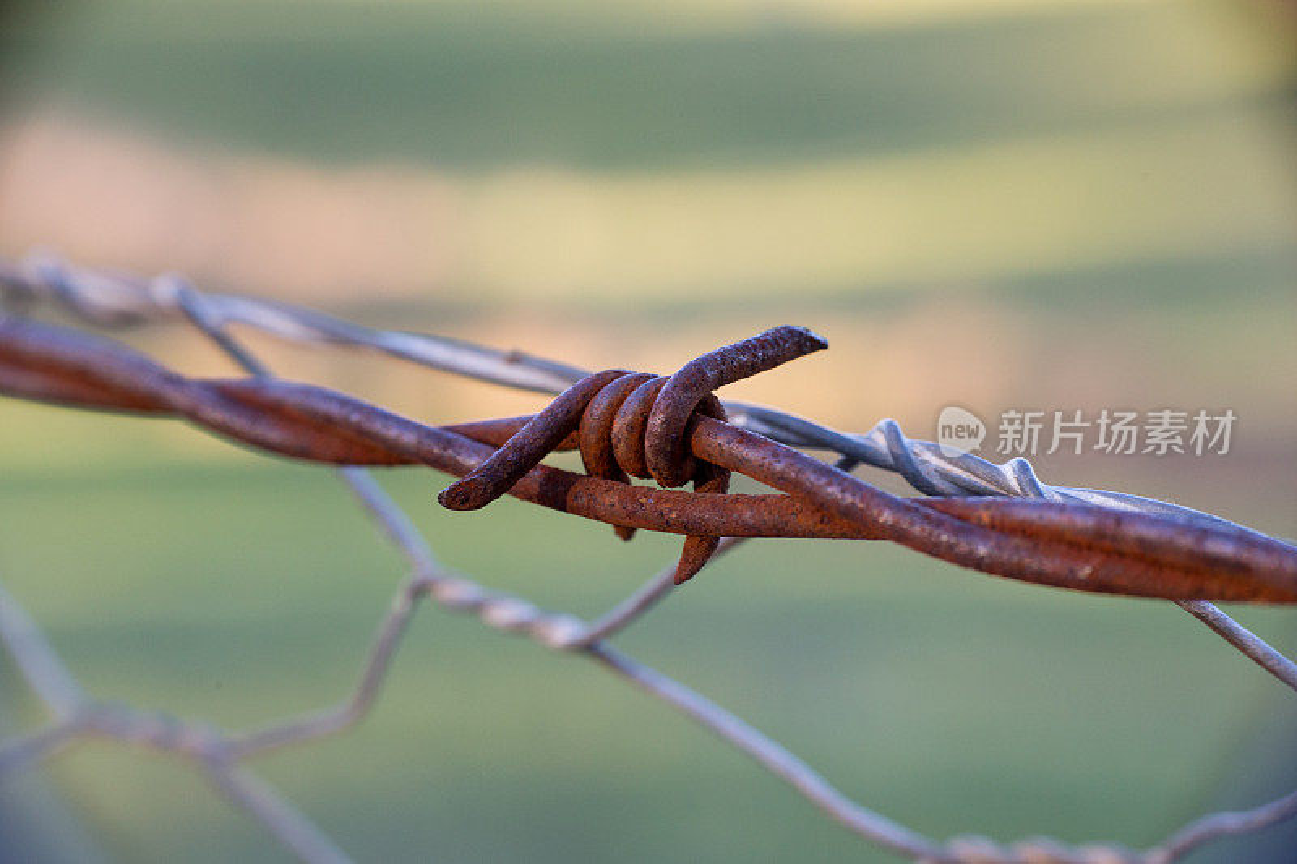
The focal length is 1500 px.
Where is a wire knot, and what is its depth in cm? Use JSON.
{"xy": [636, 430], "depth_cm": 9.0}
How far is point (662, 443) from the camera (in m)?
0.089
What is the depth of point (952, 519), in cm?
8.7
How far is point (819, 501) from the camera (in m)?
0.087
